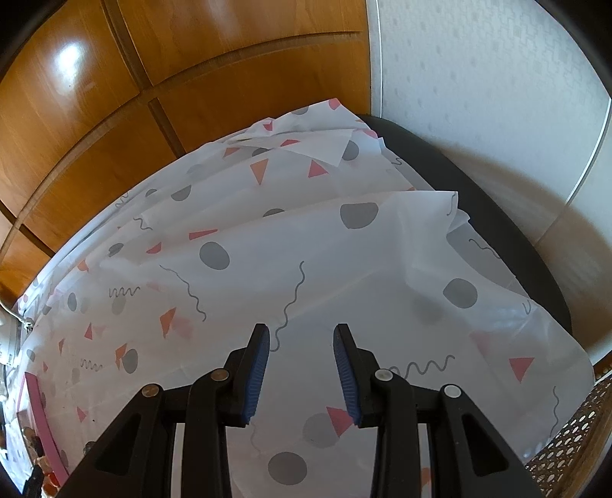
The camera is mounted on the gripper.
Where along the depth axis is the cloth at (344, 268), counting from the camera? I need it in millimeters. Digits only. 207
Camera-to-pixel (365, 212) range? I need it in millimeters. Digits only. 179
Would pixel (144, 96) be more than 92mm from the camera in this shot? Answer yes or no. Yes
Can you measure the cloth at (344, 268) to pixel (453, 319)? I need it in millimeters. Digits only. 112
